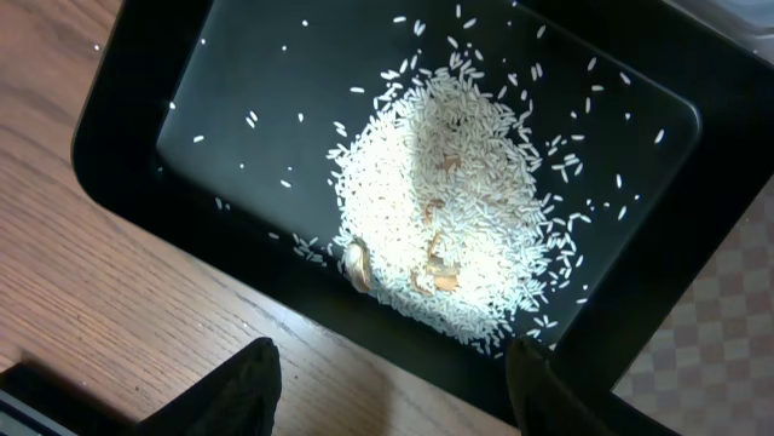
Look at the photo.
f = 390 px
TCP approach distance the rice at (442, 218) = 11.2cm
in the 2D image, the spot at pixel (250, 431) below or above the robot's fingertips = below
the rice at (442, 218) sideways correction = right 2.7cm
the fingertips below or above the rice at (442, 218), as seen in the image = below
